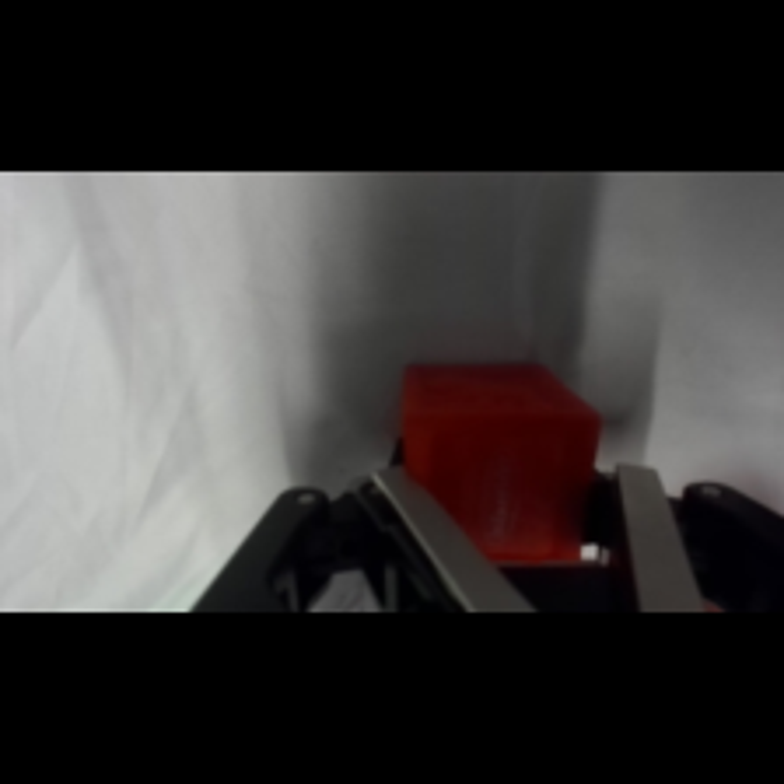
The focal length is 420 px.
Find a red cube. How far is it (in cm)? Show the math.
Position in the image: (509, 453)
Edges: (407, 463), (593, 463)
Size in the image = 593 - 407 = 186 px
Real size ≈ 5.1 cm
Depth = focal length * real size / size in the image = 420 * 5.1 / 186 = 11.5 cm
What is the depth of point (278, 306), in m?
0.160
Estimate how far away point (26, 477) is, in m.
0.185
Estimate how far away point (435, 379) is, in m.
0.143
